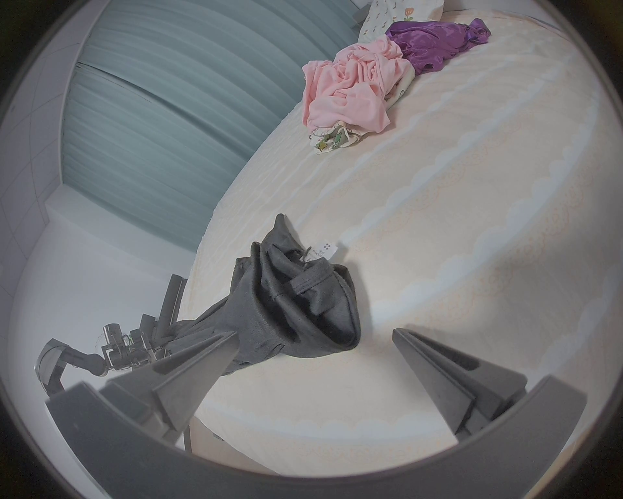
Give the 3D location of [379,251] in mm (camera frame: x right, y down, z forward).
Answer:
(54, 1, 127)

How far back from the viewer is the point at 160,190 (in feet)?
4.674

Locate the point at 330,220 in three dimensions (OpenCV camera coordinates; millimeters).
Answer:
(21, -33, 185)

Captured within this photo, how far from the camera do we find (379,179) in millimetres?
155

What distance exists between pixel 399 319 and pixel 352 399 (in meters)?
0.065

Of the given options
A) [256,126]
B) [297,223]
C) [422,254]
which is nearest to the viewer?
[422,254]

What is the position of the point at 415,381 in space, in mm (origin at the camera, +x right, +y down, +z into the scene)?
(60, 76, 72)

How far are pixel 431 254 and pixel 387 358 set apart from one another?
0.073 meters

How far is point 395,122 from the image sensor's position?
17.0 centimetres

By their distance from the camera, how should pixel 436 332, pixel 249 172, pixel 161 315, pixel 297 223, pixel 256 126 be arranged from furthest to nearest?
pixel 161 315 > pixel 256 126 > pixel 249 172 > pixel 297 223 > pixel 436 332

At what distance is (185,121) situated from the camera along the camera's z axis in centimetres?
100.9

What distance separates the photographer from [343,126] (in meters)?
0.188

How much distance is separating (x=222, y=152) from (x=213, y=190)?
45.3cm

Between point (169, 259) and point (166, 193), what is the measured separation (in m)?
0.978

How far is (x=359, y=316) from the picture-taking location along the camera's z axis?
0.115 meters

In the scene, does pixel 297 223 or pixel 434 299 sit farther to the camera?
pixel 297 223

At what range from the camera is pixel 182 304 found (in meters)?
0.787

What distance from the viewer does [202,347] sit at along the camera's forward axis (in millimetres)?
64

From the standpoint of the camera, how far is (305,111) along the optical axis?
0.864 ft

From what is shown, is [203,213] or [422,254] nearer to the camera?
[422,254]

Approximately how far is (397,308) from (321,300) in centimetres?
5.2

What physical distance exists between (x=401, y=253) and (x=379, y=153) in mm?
127

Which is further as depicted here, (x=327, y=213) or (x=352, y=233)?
(x=327, y=213)
